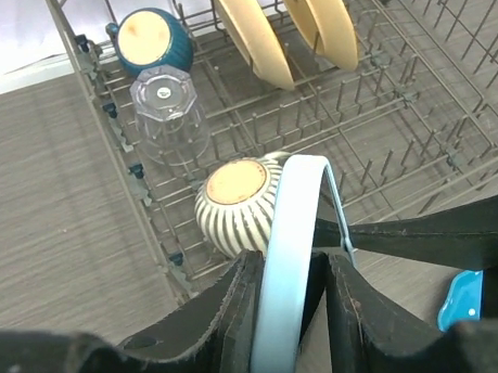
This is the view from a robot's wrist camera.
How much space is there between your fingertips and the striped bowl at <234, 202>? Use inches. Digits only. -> 9.5
